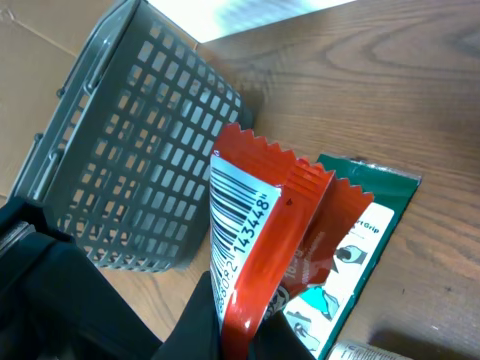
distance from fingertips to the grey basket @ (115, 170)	0.377 m
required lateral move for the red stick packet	Right
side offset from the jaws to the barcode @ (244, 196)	0.004 m to the right
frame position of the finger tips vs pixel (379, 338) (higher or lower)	Higher
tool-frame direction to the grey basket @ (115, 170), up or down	Down
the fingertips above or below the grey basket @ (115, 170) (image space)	Below
